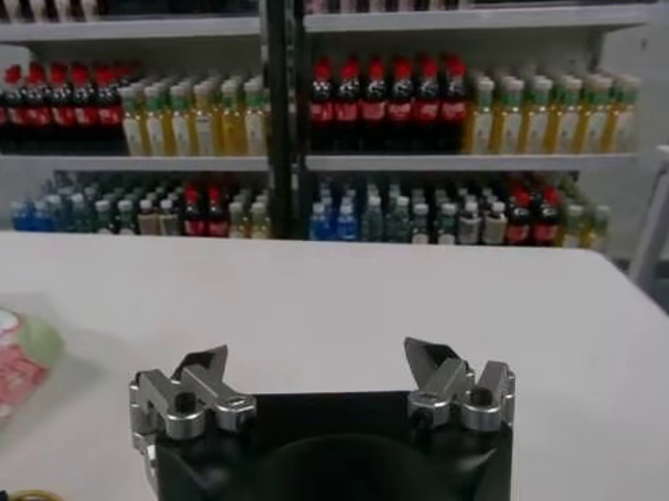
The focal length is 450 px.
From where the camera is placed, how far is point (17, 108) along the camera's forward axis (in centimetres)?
126.2

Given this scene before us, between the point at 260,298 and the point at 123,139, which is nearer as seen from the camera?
the point at 260,298

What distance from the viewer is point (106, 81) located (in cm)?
124.5

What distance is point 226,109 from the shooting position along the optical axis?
1.258m

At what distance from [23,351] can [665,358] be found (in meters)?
0.544

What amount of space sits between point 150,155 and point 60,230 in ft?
1.326

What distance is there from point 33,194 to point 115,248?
126.3 cm

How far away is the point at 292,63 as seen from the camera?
1.110 meters

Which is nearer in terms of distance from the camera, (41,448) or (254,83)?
(41,448)

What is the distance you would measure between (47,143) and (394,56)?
1088mm

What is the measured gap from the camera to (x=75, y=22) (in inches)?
44.97

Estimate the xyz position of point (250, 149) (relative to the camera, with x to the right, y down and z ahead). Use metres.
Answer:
(-0.243, -0.289, 1.280)

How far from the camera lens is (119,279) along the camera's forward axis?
51.7 centimetres

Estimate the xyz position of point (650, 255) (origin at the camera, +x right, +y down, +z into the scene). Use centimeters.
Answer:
(77.1, 1.2, 114.5)

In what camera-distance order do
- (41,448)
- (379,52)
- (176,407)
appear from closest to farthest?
(176,407) → (41,448) → (379,52)

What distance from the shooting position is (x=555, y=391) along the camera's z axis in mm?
370

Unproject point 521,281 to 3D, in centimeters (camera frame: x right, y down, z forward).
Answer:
(21.2, 3.5, 52.7)

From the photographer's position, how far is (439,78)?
4.013 feet

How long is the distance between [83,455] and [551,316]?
0.431 m

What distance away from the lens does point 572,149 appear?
1.239 metres

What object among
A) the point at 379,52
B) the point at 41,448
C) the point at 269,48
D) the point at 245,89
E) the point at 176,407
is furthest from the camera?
the point at 379,52

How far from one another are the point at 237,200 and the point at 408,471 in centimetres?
131.9
